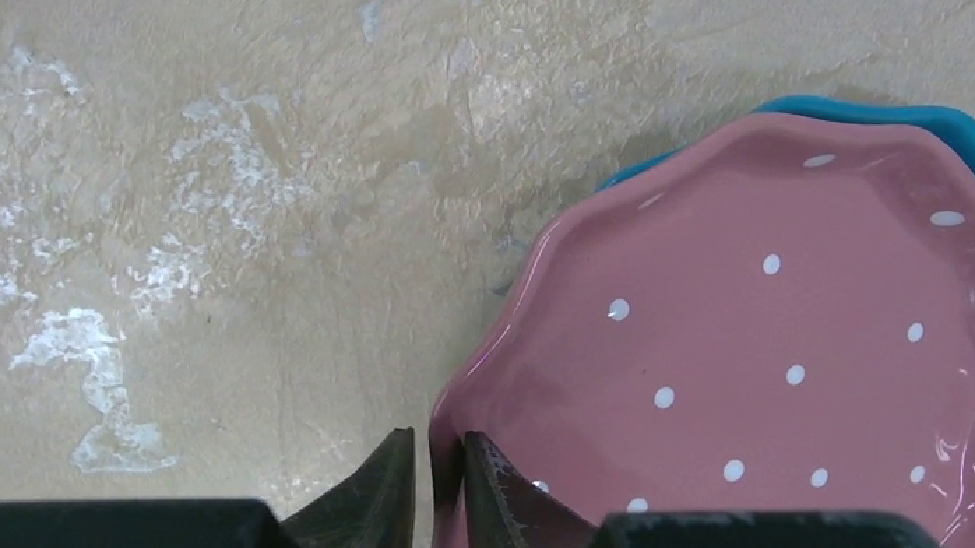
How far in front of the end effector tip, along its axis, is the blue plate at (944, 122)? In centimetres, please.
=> ~6.8 cm
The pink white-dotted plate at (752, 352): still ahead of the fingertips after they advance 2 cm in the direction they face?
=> yes
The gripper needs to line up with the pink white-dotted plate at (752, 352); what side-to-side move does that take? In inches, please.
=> 3.5 in right
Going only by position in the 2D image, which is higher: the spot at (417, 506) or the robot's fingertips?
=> the robot's fingertips
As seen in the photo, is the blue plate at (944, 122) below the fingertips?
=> no
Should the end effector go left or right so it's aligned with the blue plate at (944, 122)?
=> right
